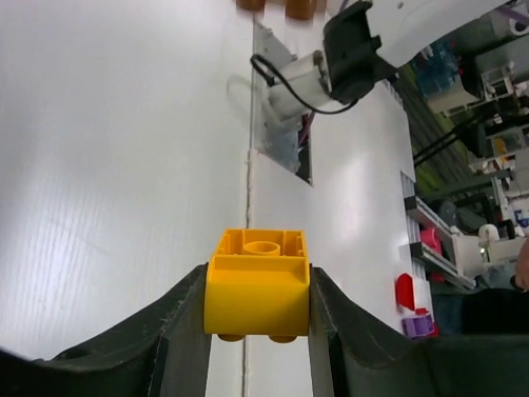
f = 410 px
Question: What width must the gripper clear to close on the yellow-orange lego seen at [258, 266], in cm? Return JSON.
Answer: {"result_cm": 3.0}

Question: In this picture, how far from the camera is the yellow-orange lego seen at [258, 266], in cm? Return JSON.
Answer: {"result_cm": 12.7}

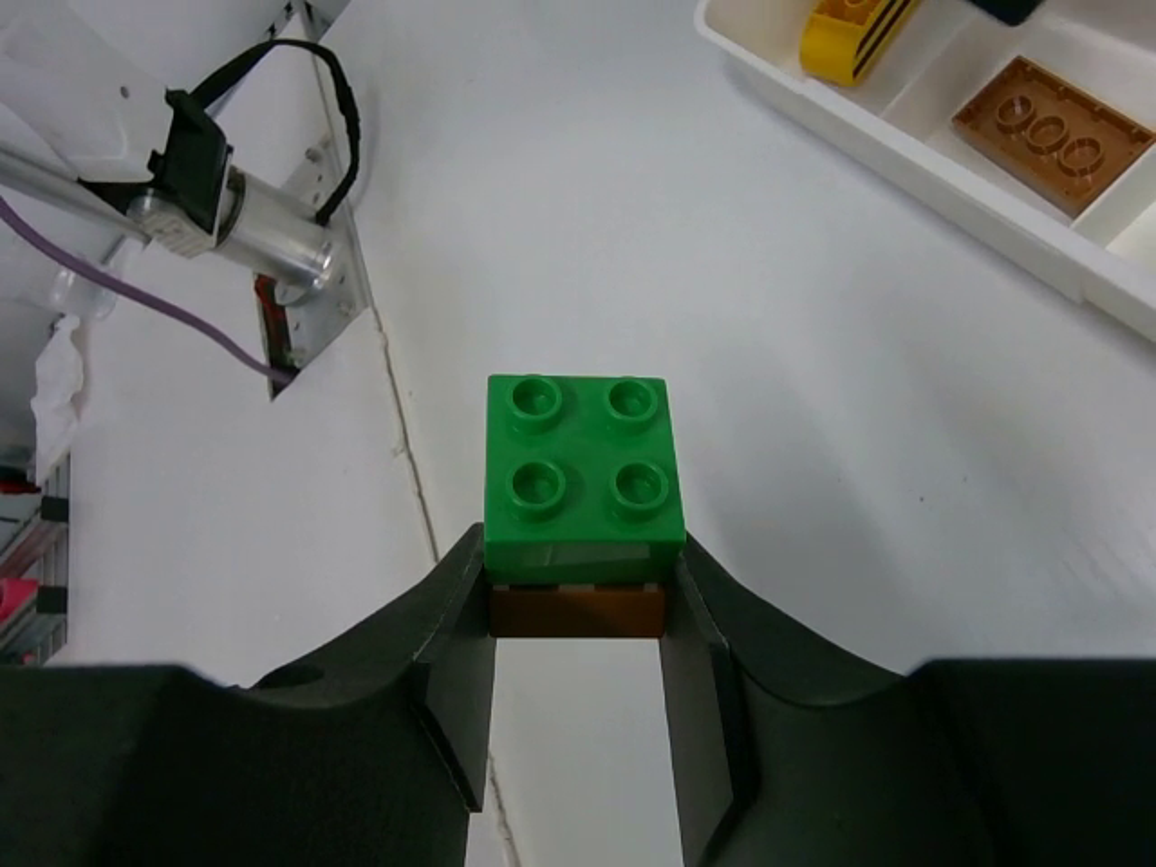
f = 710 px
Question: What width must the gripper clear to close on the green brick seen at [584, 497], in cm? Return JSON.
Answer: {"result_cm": 3.0}

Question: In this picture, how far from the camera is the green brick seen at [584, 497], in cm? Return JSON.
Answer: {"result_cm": 11.0}

